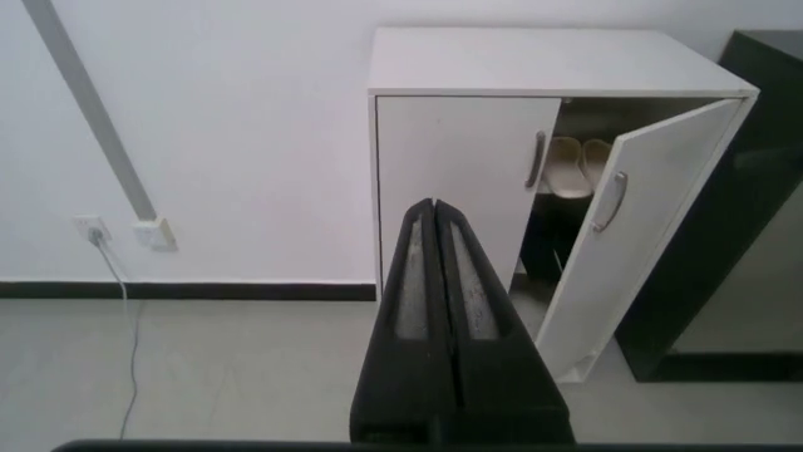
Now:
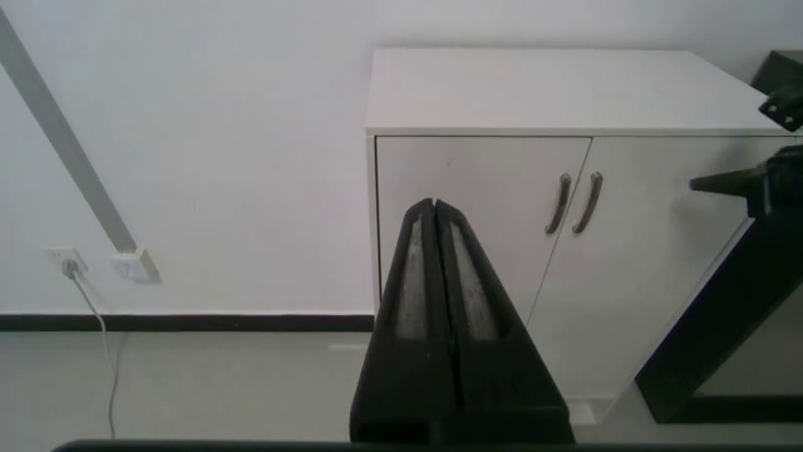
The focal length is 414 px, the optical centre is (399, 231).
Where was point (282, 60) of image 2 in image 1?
[294, 40]
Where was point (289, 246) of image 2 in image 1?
[297, 216]
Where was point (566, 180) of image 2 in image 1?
[541, 137]
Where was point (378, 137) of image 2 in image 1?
[378, 97]
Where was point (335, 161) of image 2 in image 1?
[340, 134]
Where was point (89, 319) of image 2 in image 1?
[113, 286]
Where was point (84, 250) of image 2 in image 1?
[109, 219]
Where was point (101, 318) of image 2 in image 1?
[123, 285]
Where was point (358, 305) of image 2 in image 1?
[360, 275]
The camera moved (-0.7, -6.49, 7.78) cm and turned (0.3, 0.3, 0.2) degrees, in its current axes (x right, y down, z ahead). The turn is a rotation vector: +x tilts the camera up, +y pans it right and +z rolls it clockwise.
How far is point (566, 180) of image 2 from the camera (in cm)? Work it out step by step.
Same point in image 1: (541, 137)
Lens distortion: small
Without the rotation = (541, 137) rotated by (-0.3, -0.3, -0.2) degrees = (538, 139)
Shift in y = 139 − 180 = -41 px
Pixels from centre = 139 − 231 = -92 px
Depth = (focal length × move down − pixels from centre × move ahead) ÷ shift = (414 × (-6.49) − (-92) × 7.78) ÷ (-41) = (-2686.86 − (-715.76)) ÷ (-41) = -1971.1 ÷ (-41) = 48.1 cm
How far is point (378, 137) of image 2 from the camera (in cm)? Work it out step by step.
Same point in image 1: (378, 97)
Lens distortion: small
Without the rotation = (378, 97) rotated by (-0.3, -0.3, -0.2) degrees = (375, 99)
Shift in y = 99 − 137 = -38 px
Pixels from centre = 99 − 231 = -132 px
Depth = (focal length × move down − pixels from centre × move ahead) ÷ shift = (414 × (-6.49) − (-132) × 7.78) ÷ (-38) = (-2686.86 − (-1026.96)) ÷ (-38) = -1659.9 ÷ (-38) = 43.7 cm
